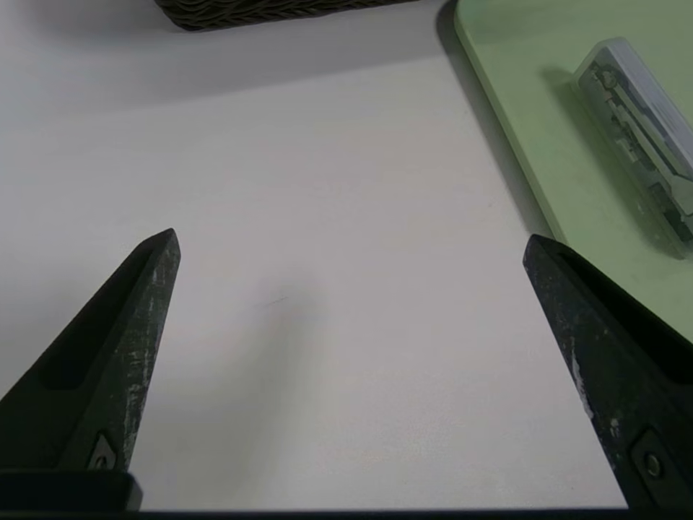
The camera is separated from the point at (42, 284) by twenty-one centimetres.
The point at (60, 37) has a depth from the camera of twenty-seven centimetres.
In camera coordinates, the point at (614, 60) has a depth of twenty-six centimetres.
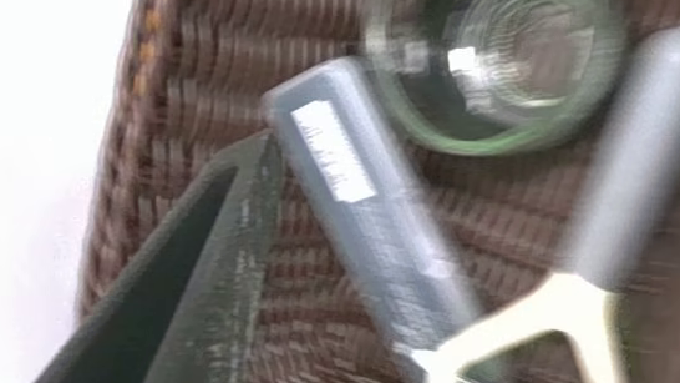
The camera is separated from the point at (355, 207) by twenty-seven centimetres.
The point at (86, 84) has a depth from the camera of twenty-six centimetres.
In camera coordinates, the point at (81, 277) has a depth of twenty-eight centimetres.
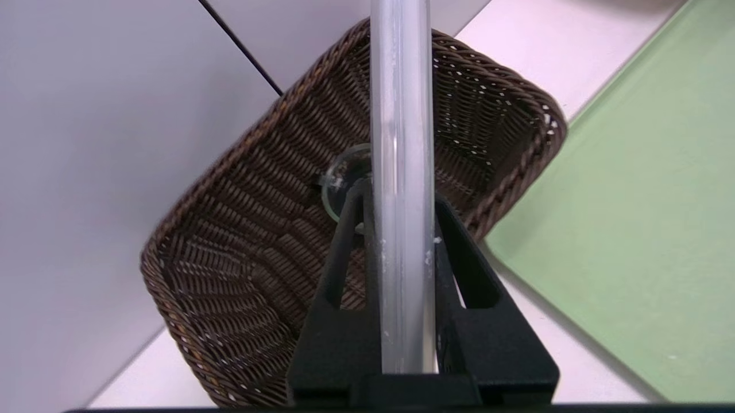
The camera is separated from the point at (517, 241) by thirty-one centimetres.
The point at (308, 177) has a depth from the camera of thirty-six centimetres.
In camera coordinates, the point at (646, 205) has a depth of twenty-eight centimetres.
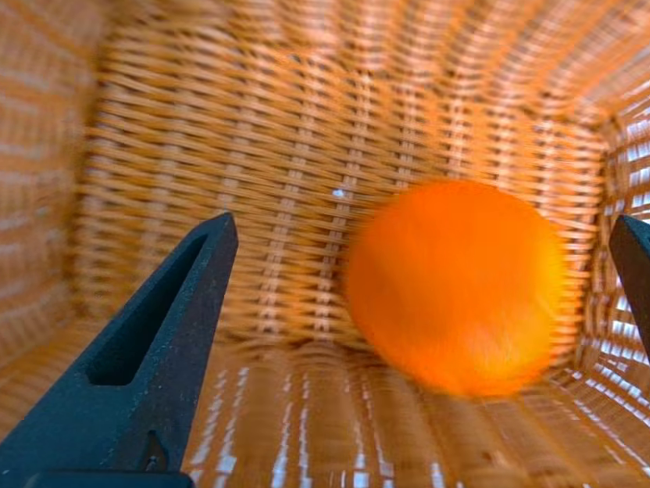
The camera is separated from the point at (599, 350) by twenty-two centimetres.
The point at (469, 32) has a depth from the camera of nineteen centimetres.
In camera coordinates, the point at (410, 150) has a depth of twenty-two centimetres.
